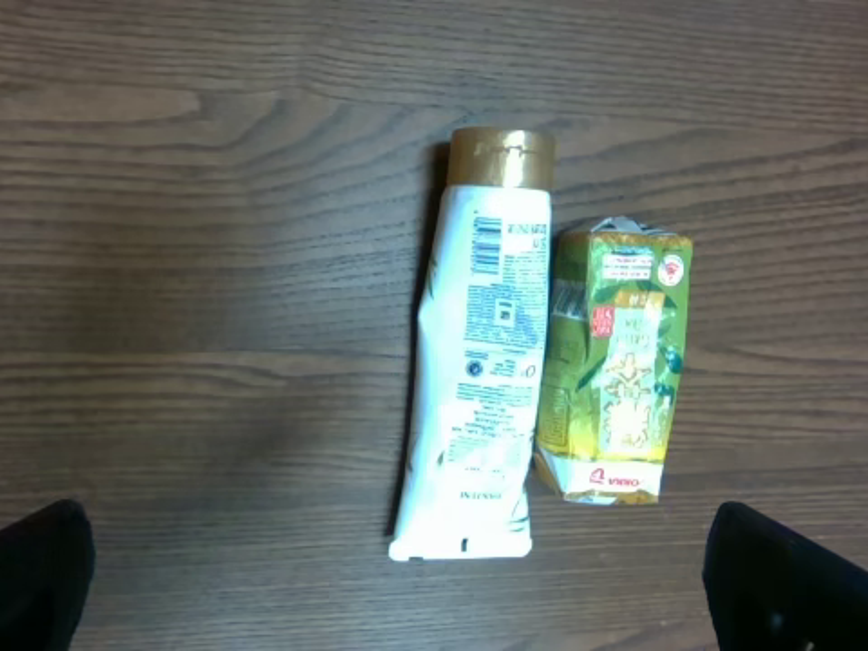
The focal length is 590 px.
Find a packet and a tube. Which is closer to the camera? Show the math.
Packet: at (613, 364), depth ~ 25.9 cm
Tube: at (462, 521), depth ~ 28.6 cm
Depths: 25.9 < 28.6
Closer to the camera: packet
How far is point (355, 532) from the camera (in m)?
0.300
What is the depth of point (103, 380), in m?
0.275
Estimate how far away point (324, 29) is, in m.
0.278
